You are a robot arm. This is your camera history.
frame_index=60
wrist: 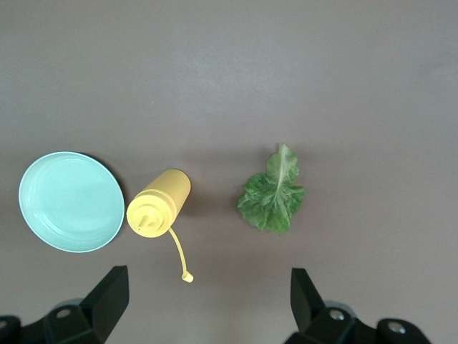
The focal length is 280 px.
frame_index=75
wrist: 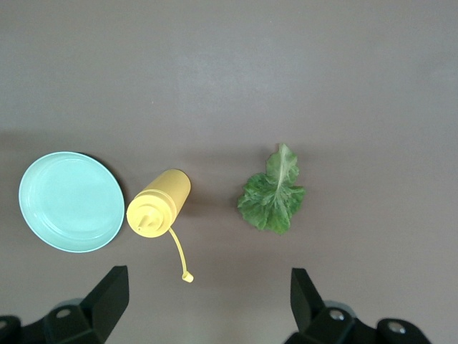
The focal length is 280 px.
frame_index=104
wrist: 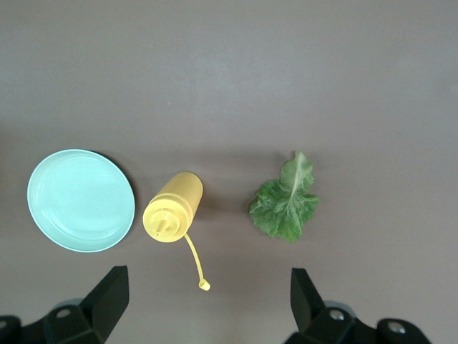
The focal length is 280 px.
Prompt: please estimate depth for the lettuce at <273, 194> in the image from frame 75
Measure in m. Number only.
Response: 0.513

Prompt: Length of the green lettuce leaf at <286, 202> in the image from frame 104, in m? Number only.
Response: 0.160

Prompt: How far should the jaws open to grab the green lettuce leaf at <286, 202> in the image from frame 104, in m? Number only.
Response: 0.107

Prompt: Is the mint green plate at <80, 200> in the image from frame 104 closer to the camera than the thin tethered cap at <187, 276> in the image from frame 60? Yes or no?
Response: No.

